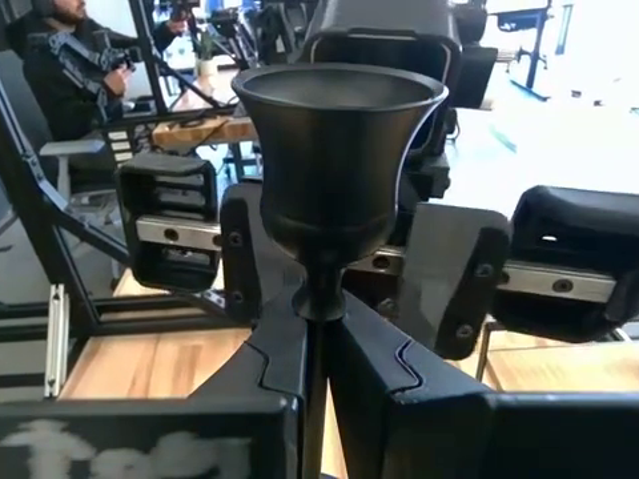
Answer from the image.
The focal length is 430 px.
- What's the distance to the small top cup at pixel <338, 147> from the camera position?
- 0.074 m
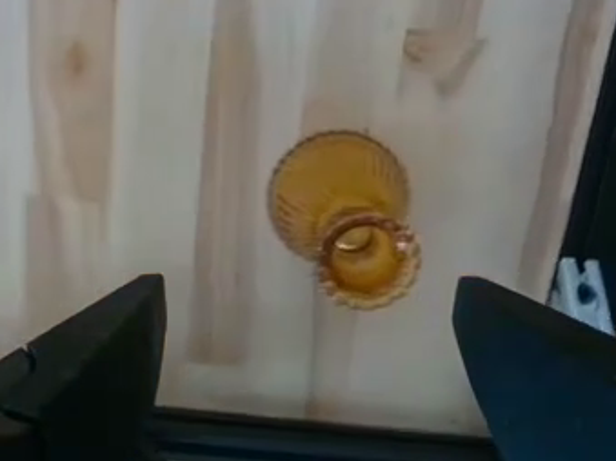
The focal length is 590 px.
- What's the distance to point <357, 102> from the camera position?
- 0.270 m
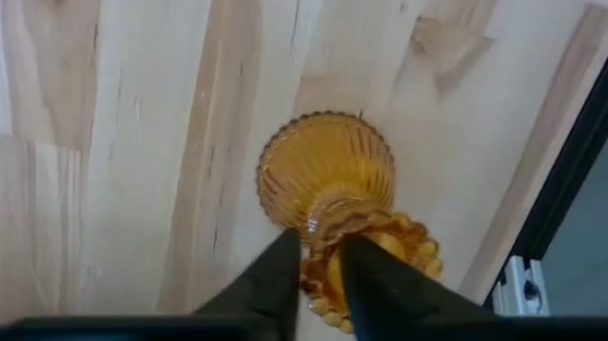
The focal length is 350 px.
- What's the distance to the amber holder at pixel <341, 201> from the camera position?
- 0.116 m
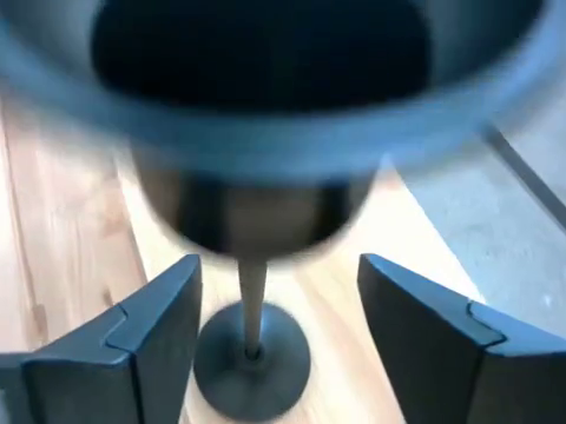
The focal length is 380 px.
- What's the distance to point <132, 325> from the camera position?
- 0.064 m
